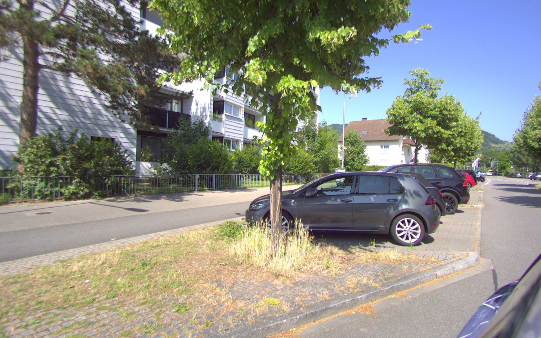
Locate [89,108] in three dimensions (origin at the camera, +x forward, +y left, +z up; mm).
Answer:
(14779, 9374, 2922)

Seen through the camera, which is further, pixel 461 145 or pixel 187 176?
pixel 461 145

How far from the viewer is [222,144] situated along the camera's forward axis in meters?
15.5

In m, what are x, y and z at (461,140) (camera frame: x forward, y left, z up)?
(20.48, -14.24, 1.79)

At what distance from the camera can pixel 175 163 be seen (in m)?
14.6

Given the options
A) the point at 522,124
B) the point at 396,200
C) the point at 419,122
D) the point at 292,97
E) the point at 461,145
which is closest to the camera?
the point at 292,97

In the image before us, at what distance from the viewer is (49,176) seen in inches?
351

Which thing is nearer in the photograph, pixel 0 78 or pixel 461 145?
pixel 0 78

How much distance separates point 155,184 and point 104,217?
7757 mm

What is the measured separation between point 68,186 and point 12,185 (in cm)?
137

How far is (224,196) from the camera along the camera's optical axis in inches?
478

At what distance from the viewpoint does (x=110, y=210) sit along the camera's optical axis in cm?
793

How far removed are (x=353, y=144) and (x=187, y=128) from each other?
26992 millimetres

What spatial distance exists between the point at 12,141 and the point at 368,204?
1510 centimetres

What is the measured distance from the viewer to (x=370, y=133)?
56.6 m

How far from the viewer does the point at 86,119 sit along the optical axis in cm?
1470

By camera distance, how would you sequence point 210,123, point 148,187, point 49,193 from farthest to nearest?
1. point 210,123
2. point 148,187
3. point 49,193

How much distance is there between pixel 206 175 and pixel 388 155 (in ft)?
154

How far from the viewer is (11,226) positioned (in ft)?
19.2

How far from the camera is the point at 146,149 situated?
677 inches

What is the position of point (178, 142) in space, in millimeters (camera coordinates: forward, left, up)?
(15868, 5023, 1255)

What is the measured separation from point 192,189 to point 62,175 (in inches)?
209

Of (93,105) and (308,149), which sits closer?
(93,105)
